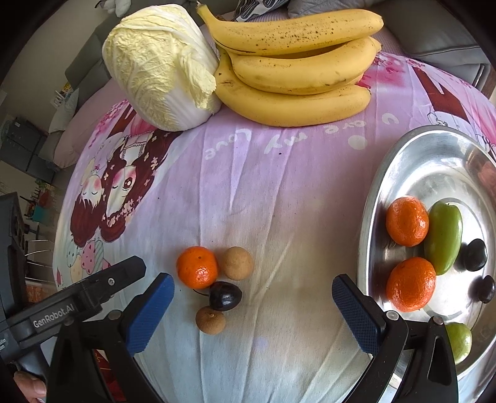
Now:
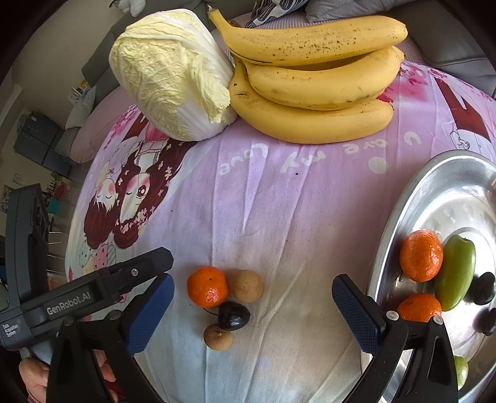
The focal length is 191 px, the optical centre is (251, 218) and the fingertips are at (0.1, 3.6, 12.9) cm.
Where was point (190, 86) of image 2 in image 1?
[179, 74]
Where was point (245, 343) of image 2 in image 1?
[239, 324]
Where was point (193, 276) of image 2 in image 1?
[183, 256]
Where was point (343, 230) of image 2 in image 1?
[327, 202]
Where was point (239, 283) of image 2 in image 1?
[229, 258]
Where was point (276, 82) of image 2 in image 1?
[258, 69]
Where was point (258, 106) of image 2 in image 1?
[242, 93]
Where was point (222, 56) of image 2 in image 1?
[208, 48]
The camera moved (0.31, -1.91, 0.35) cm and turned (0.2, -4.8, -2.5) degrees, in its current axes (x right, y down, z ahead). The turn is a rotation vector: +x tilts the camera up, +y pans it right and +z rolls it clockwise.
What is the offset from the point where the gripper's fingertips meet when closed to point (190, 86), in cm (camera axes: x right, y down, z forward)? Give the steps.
Same point in image 1: (179, 74)
Lens distortion: too large to triangulate
Depth by eye ≈ 12.9 cm
Right of the camera ≈ -5.2 cm
Down from the camera ≈ -11.4 cm
Offset = (right, down, depth) − fingertips = (-5.2, -11.4, 12.9) − (0.1, 3.6, 12.9) = (-5.3, -15.0, 0.0) cm
Between the fingers? no
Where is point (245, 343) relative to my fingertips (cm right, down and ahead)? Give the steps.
Same point in image 1: (239, 324)
Lens distortion: too large to triangulate
Depth by eye ≈ 14.1 cm
Right of the camera ≈ -0.5 cm
Down from the camera ≈ 10.9 cm
Offset = (right, down, depth) − fingertips = (-0.5, 10.9, 14.1) − (0.1, 3.6, 12.9) = (-0.6, 7.3, 1.2) cm
Between the fingers? no
